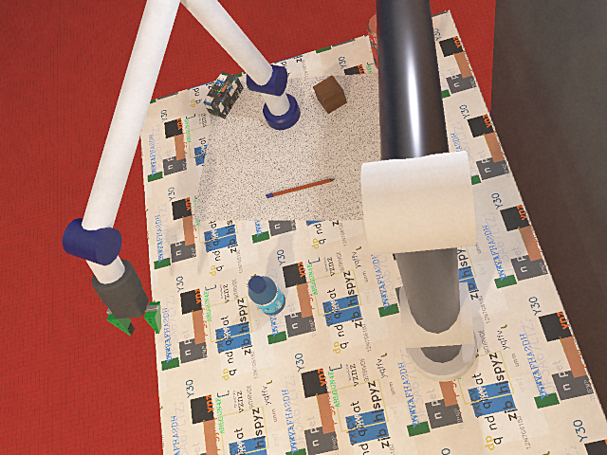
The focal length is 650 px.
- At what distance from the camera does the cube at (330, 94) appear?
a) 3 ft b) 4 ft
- b
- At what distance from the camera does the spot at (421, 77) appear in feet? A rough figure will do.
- 2 ft
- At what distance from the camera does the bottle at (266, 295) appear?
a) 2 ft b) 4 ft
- b
